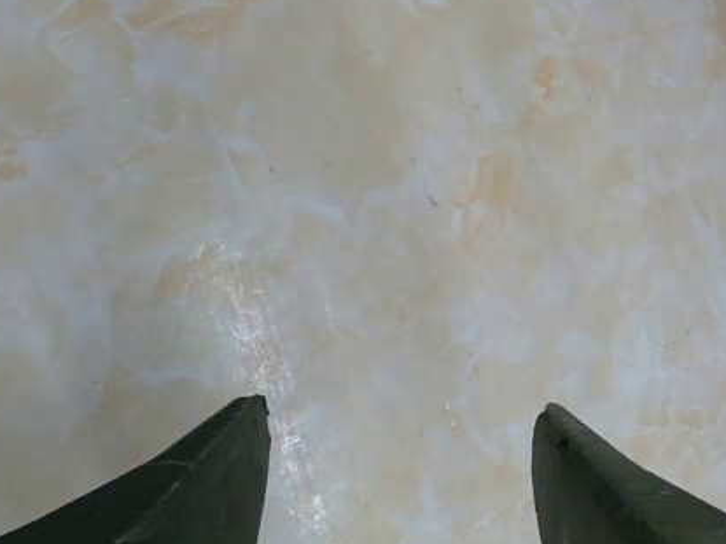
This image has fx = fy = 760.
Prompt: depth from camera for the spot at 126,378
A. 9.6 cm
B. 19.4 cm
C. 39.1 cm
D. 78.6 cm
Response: B

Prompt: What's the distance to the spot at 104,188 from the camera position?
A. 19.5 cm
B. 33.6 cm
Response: A

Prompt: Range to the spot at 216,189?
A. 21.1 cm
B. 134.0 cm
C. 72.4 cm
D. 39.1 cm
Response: A

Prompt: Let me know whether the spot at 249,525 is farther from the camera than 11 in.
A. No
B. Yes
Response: A

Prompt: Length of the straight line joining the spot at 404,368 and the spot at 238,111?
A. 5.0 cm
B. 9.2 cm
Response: B

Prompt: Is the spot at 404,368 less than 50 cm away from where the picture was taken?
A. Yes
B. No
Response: A

